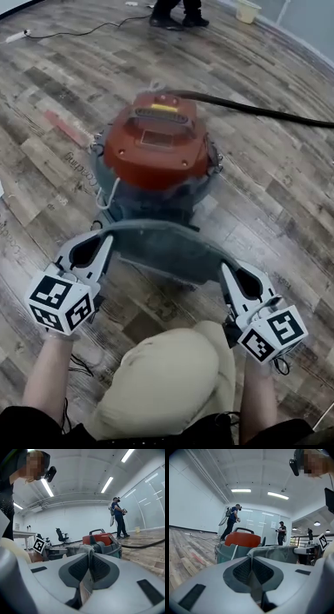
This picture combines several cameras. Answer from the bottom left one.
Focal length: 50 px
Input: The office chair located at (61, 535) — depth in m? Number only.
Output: 3.01
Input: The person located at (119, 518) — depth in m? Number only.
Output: 1.44
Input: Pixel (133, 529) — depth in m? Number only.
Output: 1.98
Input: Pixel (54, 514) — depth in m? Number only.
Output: 3.51
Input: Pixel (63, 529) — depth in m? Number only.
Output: 3.46
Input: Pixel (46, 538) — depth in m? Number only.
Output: 3.27
